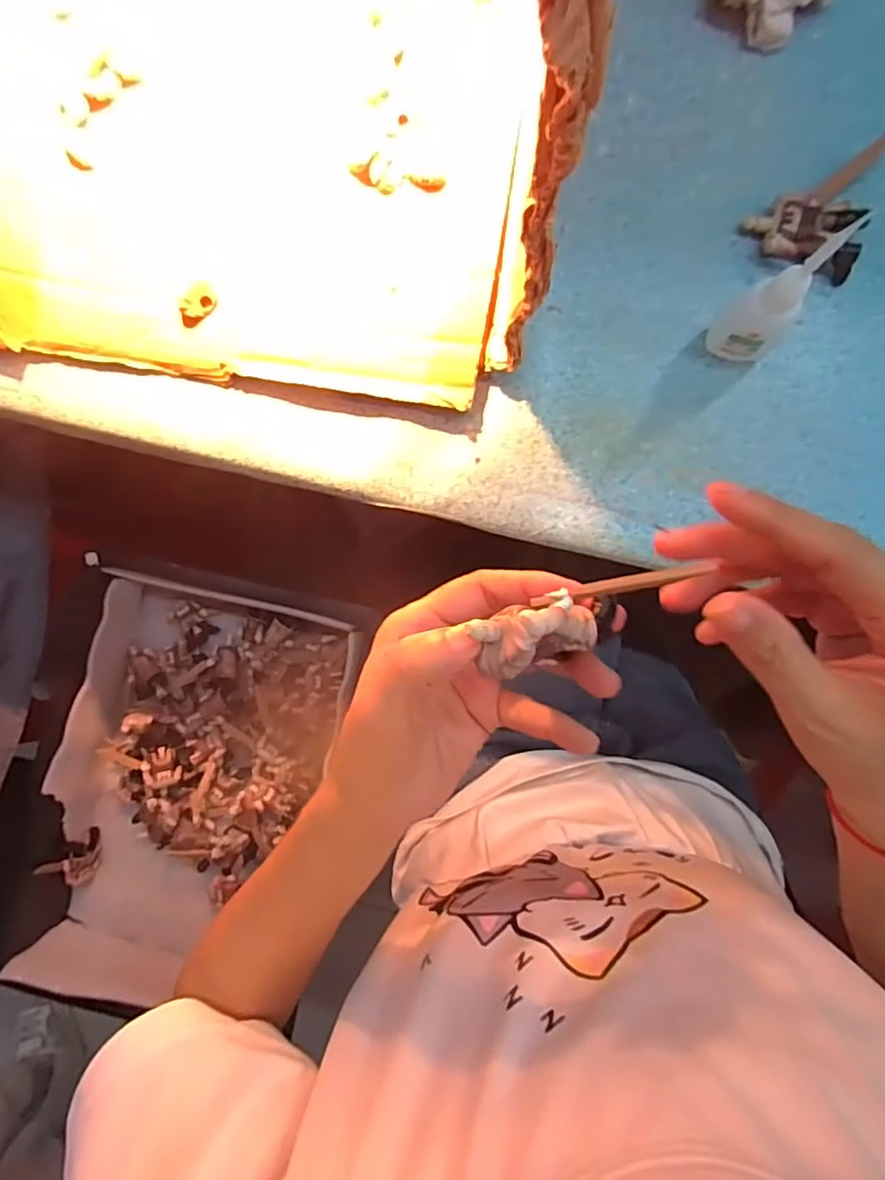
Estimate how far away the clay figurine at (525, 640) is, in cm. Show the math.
Opposite edges: (477, 661), (594, 617)
True size ~ 4.2 cm
Size in pixels = sqrt((594 - 477)**2 + (661 - 617)**2) = 125 px
Focal length ~ 580 px
Depth = focal length * true size / size in pixels = 580 * 4.2 / 125 = 19.5 cm
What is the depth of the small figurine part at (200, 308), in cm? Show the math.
Opposite edges: (180, 318), (214, 290)
True size ~ 2.5 cm
Size in pixels = sqrt((214 - 180)**2 + (318 - 290)**2) = 44 px
Depth = focal length * true size / size in pixels = 580 * 2.5 / 44 = 33.0 cm
